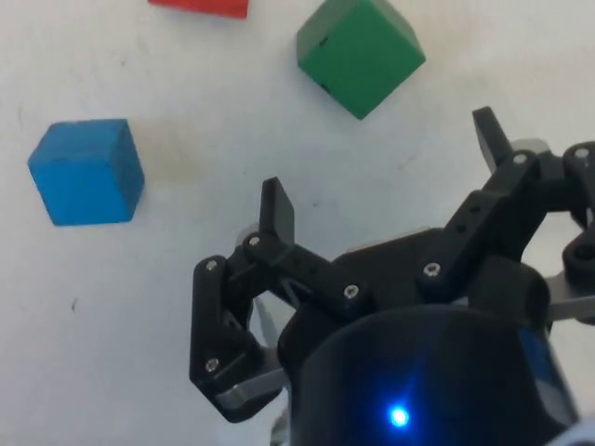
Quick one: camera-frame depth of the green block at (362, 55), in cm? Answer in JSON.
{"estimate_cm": 30.1}
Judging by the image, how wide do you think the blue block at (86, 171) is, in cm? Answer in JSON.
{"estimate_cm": 7.1}
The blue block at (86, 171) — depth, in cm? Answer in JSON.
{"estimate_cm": 34.2}
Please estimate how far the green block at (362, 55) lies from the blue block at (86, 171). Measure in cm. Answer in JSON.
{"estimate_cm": 17.6}
